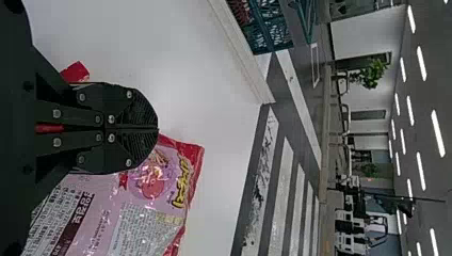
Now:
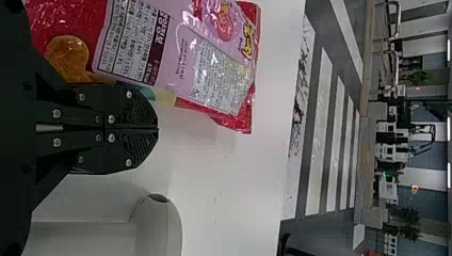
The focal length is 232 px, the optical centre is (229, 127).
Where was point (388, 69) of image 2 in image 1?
[343, 159]
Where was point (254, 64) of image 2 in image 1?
[186, 208]
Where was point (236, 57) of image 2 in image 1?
[164, 209]
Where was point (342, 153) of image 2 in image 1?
[302, 241]
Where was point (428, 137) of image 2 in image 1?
[381, 228]
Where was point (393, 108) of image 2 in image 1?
[350, 197]
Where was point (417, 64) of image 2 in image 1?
[367, 157]
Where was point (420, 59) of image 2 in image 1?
[369, 153]
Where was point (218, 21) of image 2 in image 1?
[145, 184]
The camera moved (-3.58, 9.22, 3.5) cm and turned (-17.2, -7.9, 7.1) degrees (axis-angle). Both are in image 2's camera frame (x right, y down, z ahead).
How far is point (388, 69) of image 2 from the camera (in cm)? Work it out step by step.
Match in image 1: (343, 159)
Lens distortion: small
Without the rotation = (343, 159) rotated by (17.2, 7.9, -7.1) degrees = (387, 71)
Disparity in y = 71 - 69 = 2 px, too small to triangulate
Depth ~ 890.6 cm
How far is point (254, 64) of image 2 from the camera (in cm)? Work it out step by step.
Match in image 1: (186, 208)
Lens distortion: small
Without the rotation = (186, 208) rotated by (17.2, 7.9, -7.1) degrees = (226, 137)
Disparity in y = 137 - 64 = 73 px
Pixels from centre = 137 - 127 = 10 px
Depth = (focal length * move down - pixels from centre * move ahead) / disparity = (232 * 9.22 - 10 * 3.5) / 73 = (2139.04 - 35) / 73 = 2104.04 / 73 = 28.8 cm
